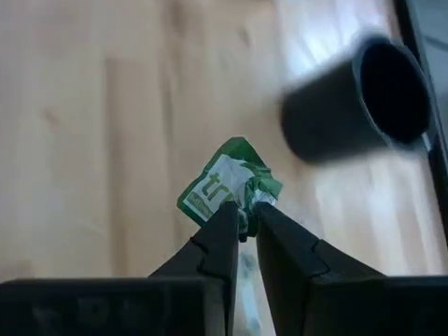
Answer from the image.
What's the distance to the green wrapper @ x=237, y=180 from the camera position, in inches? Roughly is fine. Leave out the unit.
4
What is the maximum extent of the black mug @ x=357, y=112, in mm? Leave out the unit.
122
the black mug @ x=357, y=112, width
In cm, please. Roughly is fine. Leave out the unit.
7
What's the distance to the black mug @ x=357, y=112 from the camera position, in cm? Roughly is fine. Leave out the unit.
21
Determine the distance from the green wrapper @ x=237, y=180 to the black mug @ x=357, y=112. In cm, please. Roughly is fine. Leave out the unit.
14
